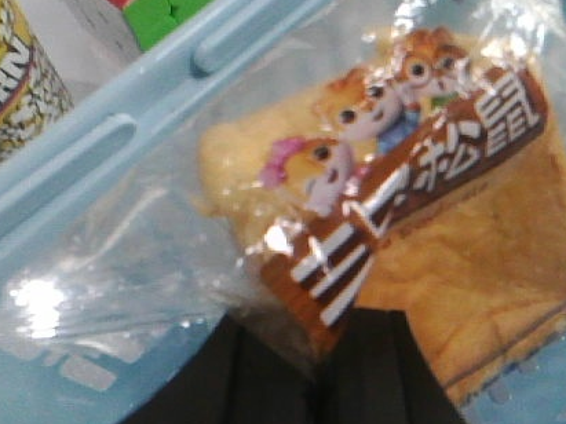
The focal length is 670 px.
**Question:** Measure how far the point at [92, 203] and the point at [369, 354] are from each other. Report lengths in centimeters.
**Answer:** 17.4 cm

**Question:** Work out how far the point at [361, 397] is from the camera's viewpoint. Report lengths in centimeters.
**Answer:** 8.9 cm

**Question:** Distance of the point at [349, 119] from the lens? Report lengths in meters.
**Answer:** 0.111 m

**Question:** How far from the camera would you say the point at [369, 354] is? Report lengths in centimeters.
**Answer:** 9.9 cm

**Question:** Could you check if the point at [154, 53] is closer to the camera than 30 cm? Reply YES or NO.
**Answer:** YES

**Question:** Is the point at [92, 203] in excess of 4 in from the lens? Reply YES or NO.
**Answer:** YES

